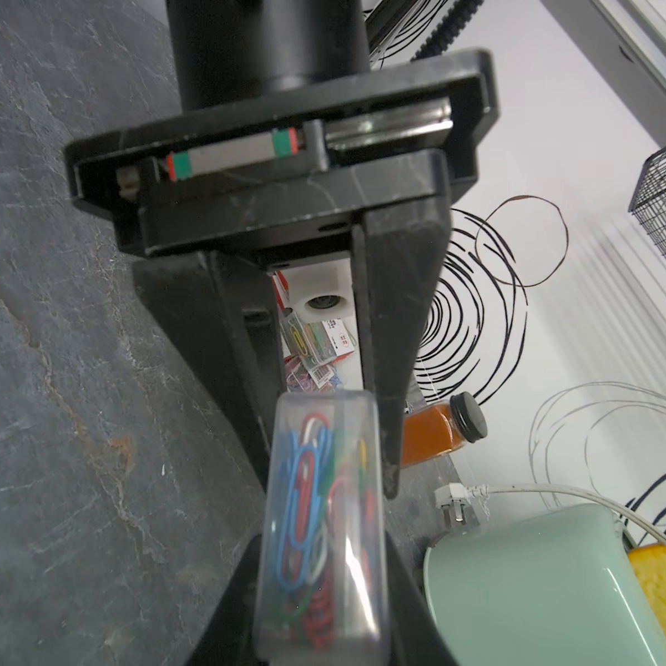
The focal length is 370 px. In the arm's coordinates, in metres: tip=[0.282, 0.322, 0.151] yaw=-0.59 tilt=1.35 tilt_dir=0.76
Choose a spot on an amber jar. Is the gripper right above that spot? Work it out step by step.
Amber jar: at (449, 424)
Going straight down, the gripper lands at: (102, 624)
Offset right in the image ≈ 0.218 m
Offset up in the image ≈ 0.156 m
Image right, in the arm's axes = (cos(yaw), sin(yaw)) = (cos(-0.59), sin(-0.59)) = (0.831, -0.556)
Image up, in the arm's axes = (-sin(yaw), cos(yaw)) = (0.556, 0.831)
Move = offset right × image right + offset up × image up = 0.218 × (0.831, -0.556) + 0.156 × (0.556, 0.831) = (0.268, 0.008) m
Goal = tip + move = (0.282, 0.322) + (0.268, 0.008) = (0.550, 0.330) m
Distance to move = √(0.268² + 0.008²) = 0.268 m
Lined up (within 0.02 m)? 0.268 ≥ 0.02, so no
